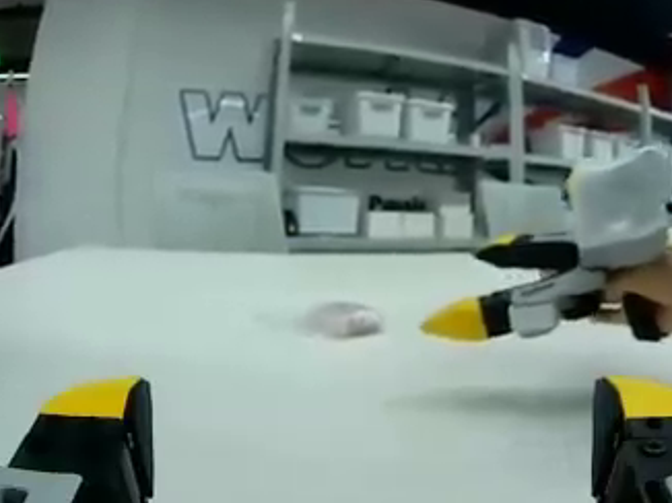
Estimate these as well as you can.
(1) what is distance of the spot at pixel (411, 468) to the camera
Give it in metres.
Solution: 0.207 m.
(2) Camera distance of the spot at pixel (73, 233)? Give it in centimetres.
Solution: 245.7 cm.
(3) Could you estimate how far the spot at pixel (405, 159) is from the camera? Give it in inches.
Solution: 127.8 in.
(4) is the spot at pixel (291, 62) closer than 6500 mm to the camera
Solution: Yes.
